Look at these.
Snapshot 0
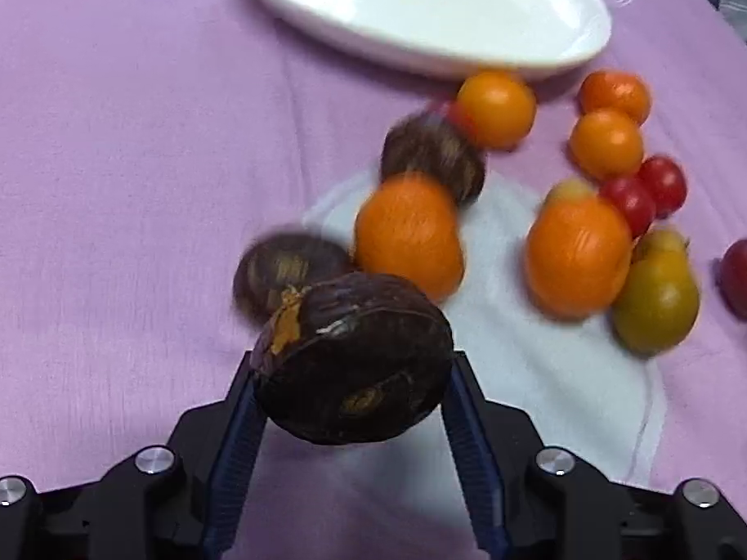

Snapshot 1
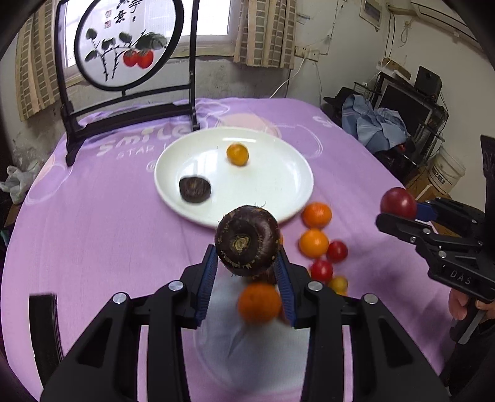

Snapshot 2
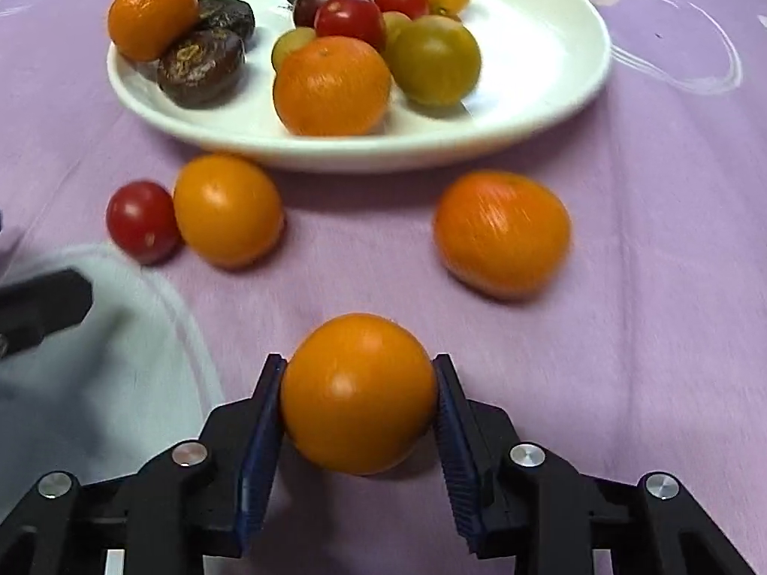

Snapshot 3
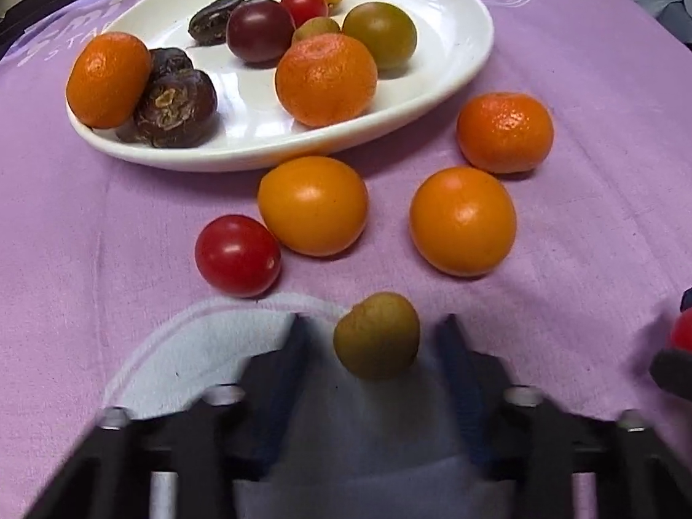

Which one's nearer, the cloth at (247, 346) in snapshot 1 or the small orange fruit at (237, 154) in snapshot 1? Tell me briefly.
Looks like the cloth.
